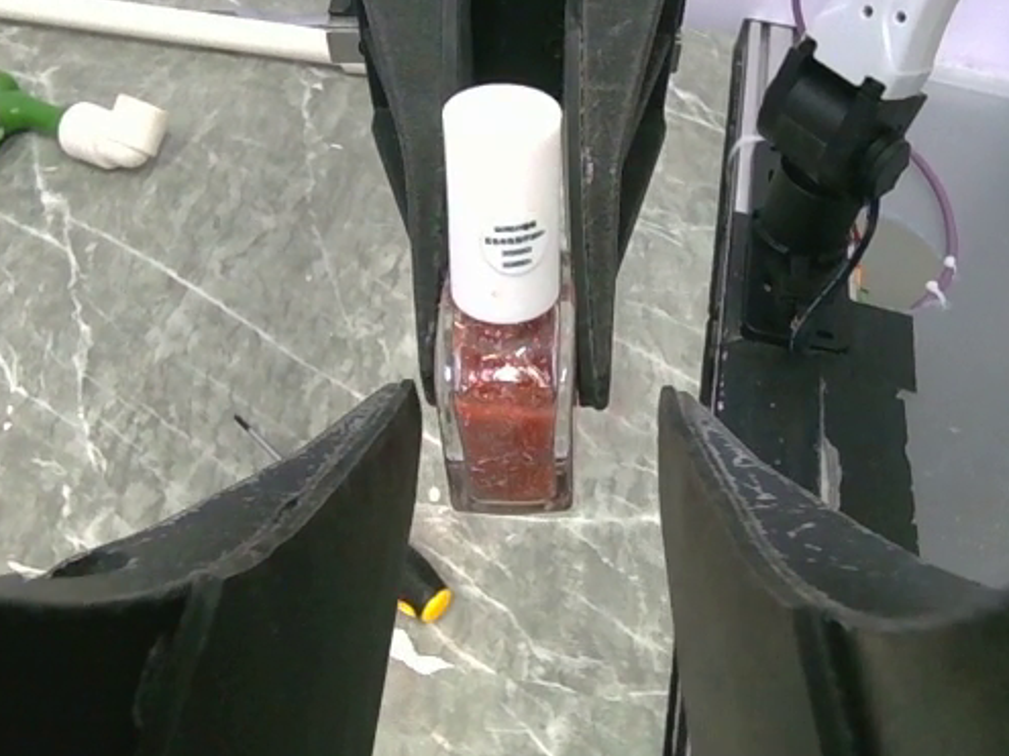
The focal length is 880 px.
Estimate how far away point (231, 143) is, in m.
0.624
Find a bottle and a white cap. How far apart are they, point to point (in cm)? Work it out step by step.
Bottle: at (508, 343), depth ≈ 12.6 cm
White cap: at (502, 115), depth ≈ 11.1 cm
Difference in the image plane ≈ 2.9 cm
Depth difference = 12.6 - 11.1 = 1.5 cm
Distance = √(difference in the image plane² + depth difference²) = √(2.9² + 1.5²) = 3.3 cm
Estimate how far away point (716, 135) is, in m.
0.695
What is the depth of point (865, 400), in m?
0.532
